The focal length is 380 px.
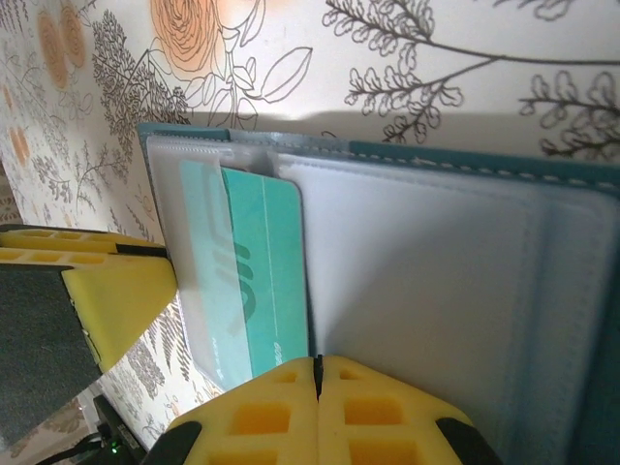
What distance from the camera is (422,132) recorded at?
0.230ft

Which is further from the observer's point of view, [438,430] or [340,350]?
[340,350]

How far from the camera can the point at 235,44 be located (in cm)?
9.9

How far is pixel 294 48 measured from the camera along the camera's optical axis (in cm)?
8.6

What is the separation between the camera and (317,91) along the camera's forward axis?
0.085m

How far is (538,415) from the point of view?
6.4 cm

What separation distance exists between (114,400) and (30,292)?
35.2 centimetres

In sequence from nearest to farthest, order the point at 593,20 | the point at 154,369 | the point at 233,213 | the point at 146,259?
the point at 593,20 < the point at 233,213 < the point at 146,259 < the point at 154,369

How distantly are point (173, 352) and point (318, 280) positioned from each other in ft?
0.498

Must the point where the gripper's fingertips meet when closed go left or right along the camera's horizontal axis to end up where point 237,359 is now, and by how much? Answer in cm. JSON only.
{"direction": "left", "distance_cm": 2.6}

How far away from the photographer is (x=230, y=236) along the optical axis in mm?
107

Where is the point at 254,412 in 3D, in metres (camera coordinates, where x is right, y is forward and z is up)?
(-0.011, 0.070, -0.034)

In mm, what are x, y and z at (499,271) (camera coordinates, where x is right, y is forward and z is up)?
(30, 61, -6)

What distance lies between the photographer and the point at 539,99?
2.19 inches

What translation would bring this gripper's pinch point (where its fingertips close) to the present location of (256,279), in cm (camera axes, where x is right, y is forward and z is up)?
(-1.7, 1.1, 2.3)

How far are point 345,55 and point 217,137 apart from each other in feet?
0.168

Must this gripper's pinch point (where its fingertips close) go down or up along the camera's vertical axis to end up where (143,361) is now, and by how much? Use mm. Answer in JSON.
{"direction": "down", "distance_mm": 54}

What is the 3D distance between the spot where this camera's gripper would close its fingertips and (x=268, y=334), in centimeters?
2.1

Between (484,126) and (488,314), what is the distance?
0.032 m

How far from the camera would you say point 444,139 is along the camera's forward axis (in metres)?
0.068

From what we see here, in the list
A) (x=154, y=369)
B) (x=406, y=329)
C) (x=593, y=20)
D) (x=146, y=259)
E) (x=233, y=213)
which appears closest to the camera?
(x=593, y=20)

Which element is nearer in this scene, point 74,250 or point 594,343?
point 594,343

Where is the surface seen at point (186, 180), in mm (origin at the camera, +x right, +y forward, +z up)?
(-39, 115, 16)

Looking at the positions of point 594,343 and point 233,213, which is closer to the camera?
point 594,343

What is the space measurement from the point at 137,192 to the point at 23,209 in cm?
39.1

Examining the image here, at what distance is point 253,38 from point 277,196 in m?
0.041

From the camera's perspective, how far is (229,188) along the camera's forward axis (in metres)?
0.101
